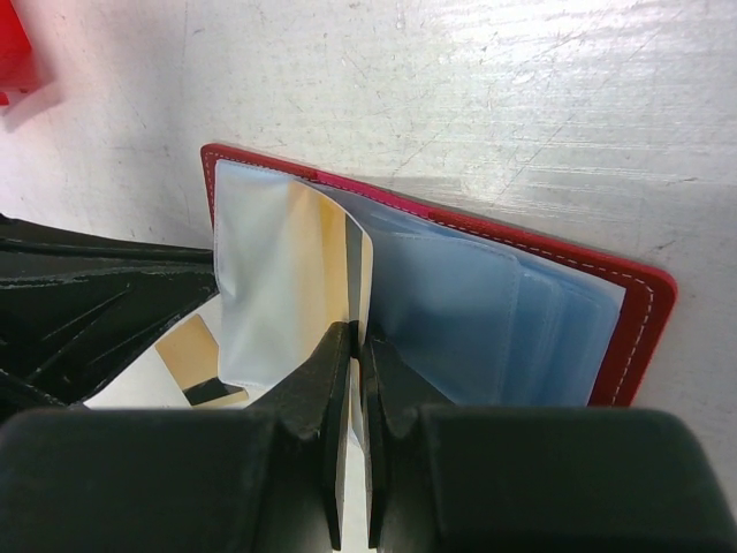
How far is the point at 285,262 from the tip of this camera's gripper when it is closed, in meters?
0.04

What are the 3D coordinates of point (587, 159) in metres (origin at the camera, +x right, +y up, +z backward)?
(0.046, 0.024, -0.094)

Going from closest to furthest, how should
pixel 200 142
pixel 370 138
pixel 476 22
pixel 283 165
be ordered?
pixel 476 22, pixel 370 138, pixel 283 165, pixel 200 142

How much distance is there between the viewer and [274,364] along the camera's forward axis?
0.18m

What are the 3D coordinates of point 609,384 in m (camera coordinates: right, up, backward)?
(0.060, -0.027, -0.110)

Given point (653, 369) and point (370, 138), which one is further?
point (370, 138)

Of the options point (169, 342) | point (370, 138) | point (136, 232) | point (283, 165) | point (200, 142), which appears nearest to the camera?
point (370, 138)

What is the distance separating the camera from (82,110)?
22.9 centimetres

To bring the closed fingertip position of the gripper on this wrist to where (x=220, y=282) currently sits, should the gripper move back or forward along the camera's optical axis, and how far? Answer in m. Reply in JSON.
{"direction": "forward", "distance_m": 0.032}

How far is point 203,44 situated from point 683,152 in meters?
0.14

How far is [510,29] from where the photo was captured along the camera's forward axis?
0.09 m

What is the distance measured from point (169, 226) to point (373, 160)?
0.443 ft

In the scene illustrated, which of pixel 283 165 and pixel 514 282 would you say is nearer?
pixel 514 282

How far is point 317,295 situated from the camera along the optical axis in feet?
0.53

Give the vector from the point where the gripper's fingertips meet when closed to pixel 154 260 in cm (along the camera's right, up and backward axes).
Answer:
(-8.1, 2.4, -2.9)

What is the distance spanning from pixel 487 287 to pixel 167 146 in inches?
5.88

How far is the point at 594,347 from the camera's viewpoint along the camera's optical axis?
0.11 meters

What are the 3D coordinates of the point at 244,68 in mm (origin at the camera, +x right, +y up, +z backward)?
(-39, 67, -146)

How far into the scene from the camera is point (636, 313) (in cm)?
9.9

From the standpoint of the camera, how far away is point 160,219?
22.4cm

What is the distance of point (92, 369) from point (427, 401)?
0.515ft

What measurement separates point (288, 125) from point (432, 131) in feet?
0.17

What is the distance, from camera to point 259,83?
0.14 metres

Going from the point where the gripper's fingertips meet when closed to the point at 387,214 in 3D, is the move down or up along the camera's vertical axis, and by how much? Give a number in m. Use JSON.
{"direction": "up", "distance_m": 0.036}

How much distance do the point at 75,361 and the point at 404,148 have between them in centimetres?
15.2

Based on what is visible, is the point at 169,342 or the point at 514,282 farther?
the point at 169,342

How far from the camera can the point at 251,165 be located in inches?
6.32
